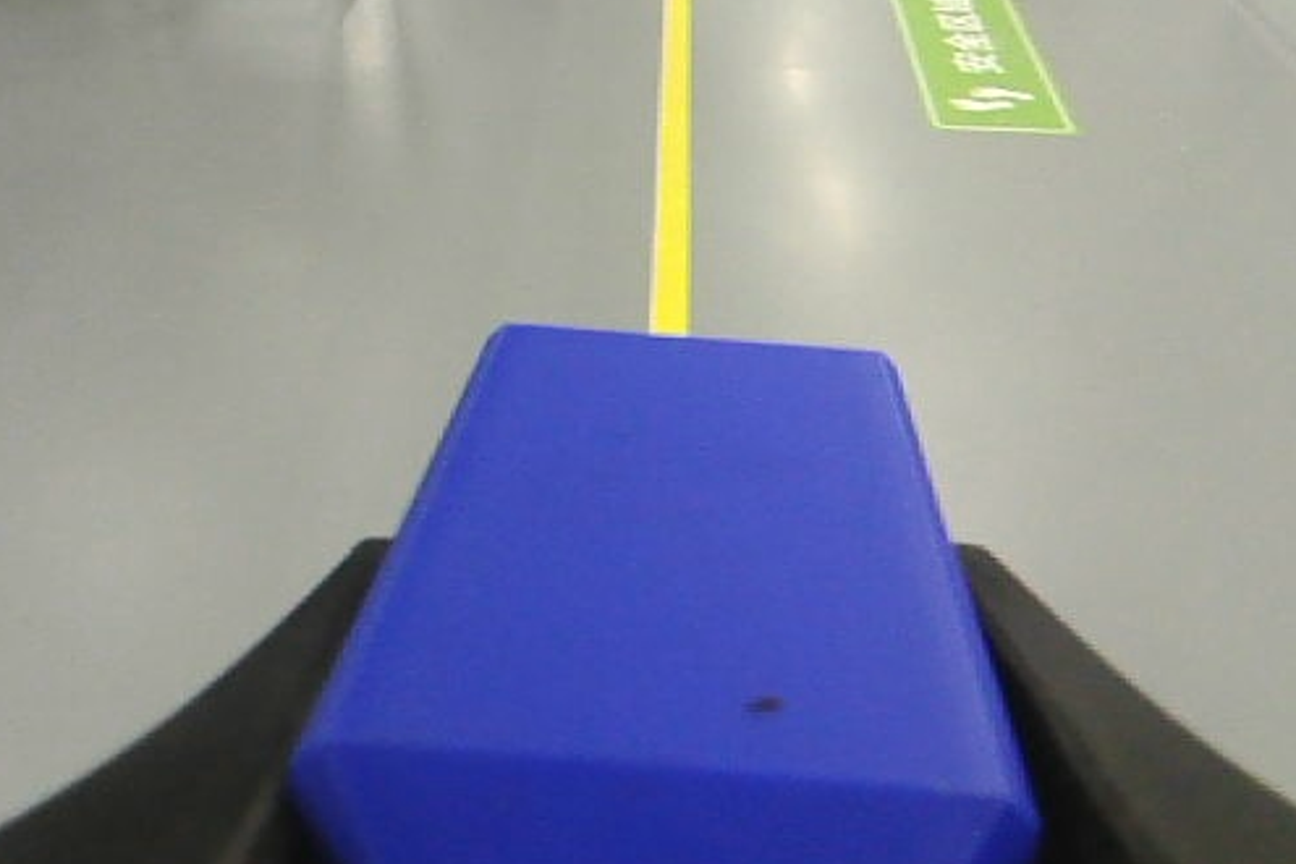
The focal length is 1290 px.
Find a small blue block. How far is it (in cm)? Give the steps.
Position in the image: (663, 723)
Edges: (344, 655), (985, 655)
Size in the image = 985 - 344 = 641 px
Physical size: about 4.6 cm
Depth = focal length * physical size / size in the image = 1290 * 4.6 / 641 = 9.3 cm
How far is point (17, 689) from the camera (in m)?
1.28
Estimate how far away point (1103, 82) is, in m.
2.64
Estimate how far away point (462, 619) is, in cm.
9.7
